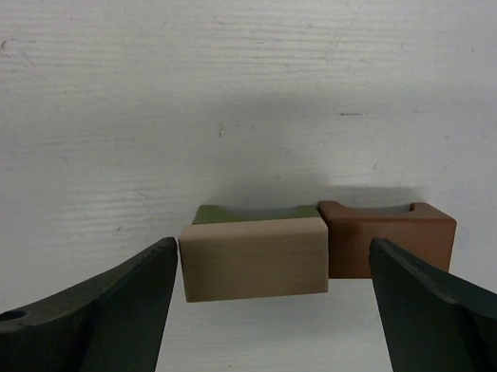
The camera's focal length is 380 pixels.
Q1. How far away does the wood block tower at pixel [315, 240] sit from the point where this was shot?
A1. 14.7 centimetres

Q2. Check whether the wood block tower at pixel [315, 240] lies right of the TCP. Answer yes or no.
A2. Yes

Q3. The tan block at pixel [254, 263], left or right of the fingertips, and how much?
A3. 0.8 centimetres left

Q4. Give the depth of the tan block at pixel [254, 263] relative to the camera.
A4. 14.7 centimetres

